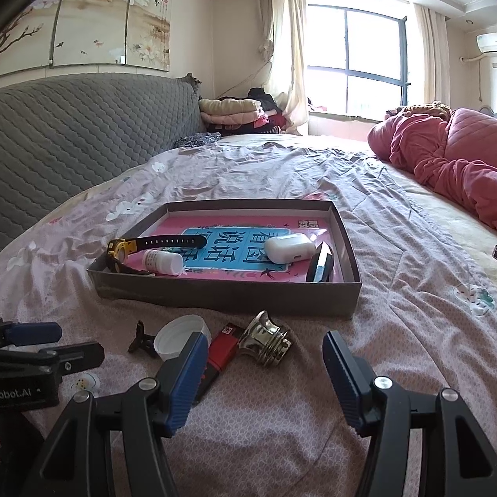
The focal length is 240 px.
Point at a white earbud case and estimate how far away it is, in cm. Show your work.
Position in the image: (289, 248)
Edge pixels: (265, 254), (314, 243)
Apparent span = sqrt((314 - 265)^2 + (254 - 243)^2) = 50 px
Real span ≈ 5.9 cm
Distance from the camera = focal length * real span / apparent span = 240 * 5.9 / 50 = 28.3 cm
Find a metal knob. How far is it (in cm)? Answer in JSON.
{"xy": [268, 339], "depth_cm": 17.4}
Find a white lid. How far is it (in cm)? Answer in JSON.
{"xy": [179, 337], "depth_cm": 18.9}
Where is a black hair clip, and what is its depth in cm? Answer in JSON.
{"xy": [142, 343], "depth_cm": 18.7}
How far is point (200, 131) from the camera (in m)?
1.616
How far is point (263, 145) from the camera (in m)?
0.971
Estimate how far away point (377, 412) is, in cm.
6.2
